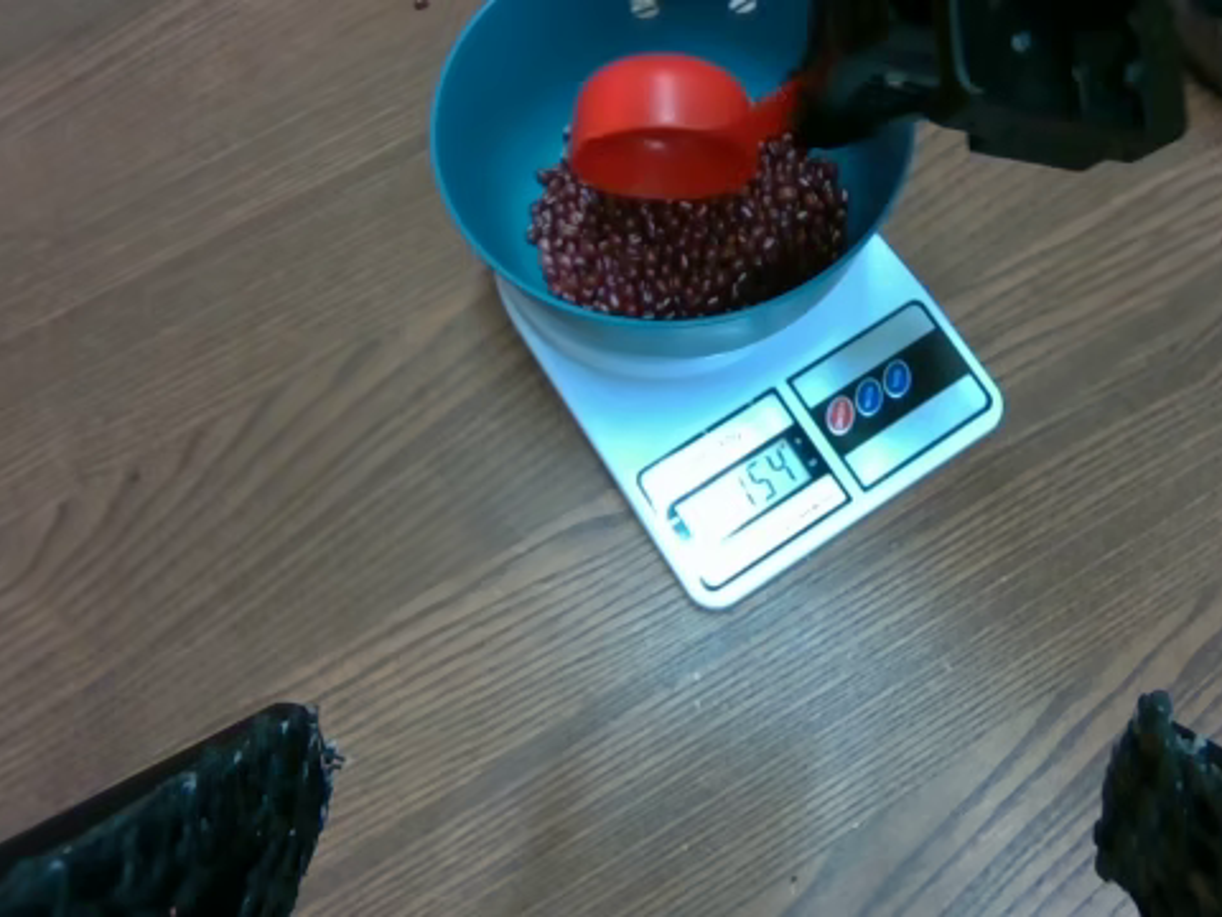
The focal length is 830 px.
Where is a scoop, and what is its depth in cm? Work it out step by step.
Pixel: (670, 128)
Endpoints: (575, 109), (757, 145)
Apparent span = sqrt((757 - 575)^2 + (145 - 109)^2) = 186 px
Actual span: about 5.8 cm
Depth = focal length * actual span / apparent span = 830 * 5.8 / 186 = 25.9 cm
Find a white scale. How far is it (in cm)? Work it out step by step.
Pixel: (762, 441)
Endpoints: (601, 453), (895, 256)
Apparent span = sqrt((895 - 601)^2 + (453 - 256)^2) = 354 px
Actual span: about 15.0 cm
Depth = focal length * actual span / apparent span = 830 * 15.0 / 354 = 35.2 cm
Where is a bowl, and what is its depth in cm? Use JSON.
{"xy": [535, 42], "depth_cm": 31.3}
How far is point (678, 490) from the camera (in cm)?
32.8
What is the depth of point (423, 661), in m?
0.327
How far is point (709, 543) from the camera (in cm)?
32.4
